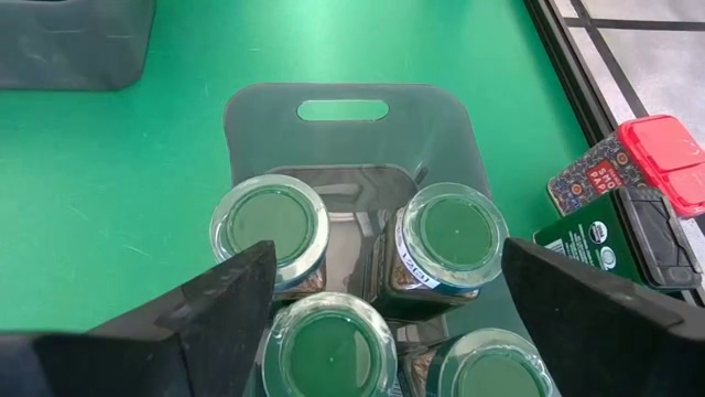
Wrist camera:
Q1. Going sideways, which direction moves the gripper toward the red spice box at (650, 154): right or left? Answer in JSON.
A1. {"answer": "right"}

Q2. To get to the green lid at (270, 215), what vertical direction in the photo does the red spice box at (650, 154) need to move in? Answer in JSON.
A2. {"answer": "down"}

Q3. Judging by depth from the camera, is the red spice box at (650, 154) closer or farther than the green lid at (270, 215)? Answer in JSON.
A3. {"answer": "farther"}

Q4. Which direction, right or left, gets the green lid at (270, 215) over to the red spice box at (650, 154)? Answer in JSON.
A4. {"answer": "right"}

